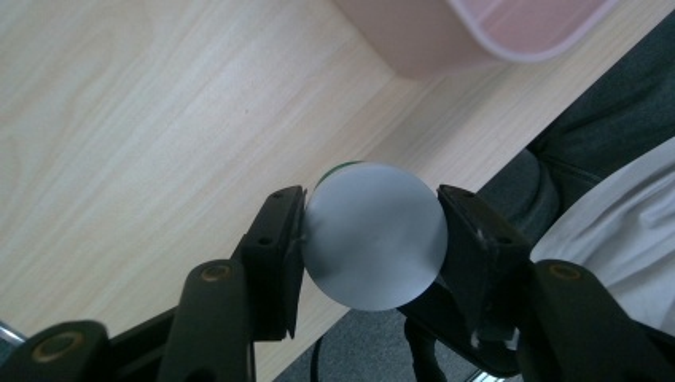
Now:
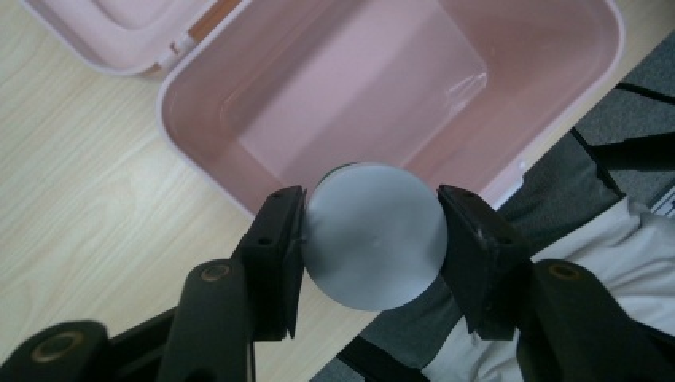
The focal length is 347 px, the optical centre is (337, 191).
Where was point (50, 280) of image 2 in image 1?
[42, 137]
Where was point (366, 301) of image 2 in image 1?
moved
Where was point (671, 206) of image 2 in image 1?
out of view
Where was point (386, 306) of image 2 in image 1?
moved
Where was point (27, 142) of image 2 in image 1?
out of view
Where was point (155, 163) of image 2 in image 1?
out of view
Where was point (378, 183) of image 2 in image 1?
moved
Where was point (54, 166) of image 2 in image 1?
out of view
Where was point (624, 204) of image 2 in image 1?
out of view
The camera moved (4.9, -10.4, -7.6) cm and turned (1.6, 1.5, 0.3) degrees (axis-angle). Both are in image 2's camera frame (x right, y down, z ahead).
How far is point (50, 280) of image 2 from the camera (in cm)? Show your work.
Same point in image 1: (42, 137)
Lens distortion: small
Without the rotation = (42, 137) rotated by (-1.6, -1.5, -0.3) degrees = (27, 147)
Disparity in y = 147 - 280 = -133 px
Pixels from centre = 147 - 191 = -44 px
Depth = (focal length * move down - pixels from centre * move ahead) / disparity = (347 * (-10.4) - (-44) * (-7.6)) / (-133) = (-3608.8 - 334.4) / (-133) = -3943.2 / (-133) = 29.6 cm
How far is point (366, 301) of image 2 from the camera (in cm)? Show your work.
Same point in image 1: it moved, so can't triangulate
Estimated depth ~ 9.6 cm
